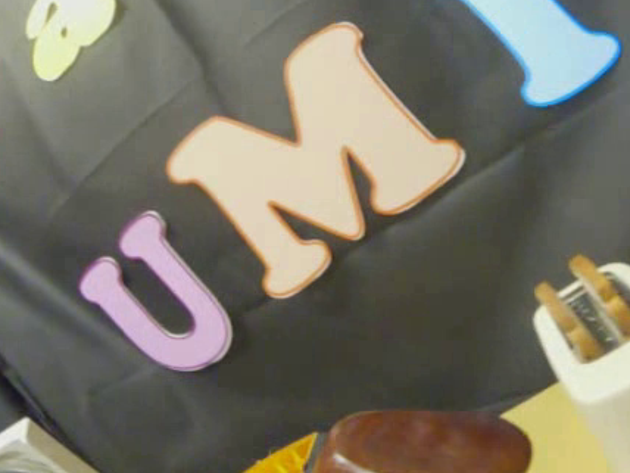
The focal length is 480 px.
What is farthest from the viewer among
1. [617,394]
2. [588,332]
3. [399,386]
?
[399,386]

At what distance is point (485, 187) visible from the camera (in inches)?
23.97

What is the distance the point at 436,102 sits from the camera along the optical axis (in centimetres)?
61.1

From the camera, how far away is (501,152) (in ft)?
1.95

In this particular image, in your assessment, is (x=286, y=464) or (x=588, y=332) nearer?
(x=286, y=464)

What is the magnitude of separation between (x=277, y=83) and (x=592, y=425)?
2.048ft

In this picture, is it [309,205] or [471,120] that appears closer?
[471,120]

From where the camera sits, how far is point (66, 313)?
0.83 metres

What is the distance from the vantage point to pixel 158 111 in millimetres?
705

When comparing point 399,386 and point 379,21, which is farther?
point 399,386

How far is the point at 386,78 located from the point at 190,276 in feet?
1.50

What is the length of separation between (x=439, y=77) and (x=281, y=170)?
269 millimetres

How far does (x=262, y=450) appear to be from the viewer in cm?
77.3

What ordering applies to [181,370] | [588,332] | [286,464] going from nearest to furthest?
[286,464] → [588,332] → [181,370]

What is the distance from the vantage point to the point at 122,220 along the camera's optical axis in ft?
2.48

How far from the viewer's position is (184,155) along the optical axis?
2.312ft

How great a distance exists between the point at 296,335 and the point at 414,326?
18.3 centimetres

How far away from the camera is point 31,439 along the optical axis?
0.36 metres

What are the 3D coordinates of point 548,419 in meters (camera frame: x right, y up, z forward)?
(0.292, -0.265, 0.505)

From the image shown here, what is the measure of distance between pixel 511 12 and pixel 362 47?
0.22 meters

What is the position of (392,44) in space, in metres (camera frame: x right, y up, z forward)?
(0.104, 0.309, 0.613)

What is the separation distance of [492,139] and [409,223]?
0.18 meters

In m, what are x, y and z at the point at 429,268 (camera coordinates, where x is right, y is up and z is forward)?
(0.161, -0.052, 0.650)
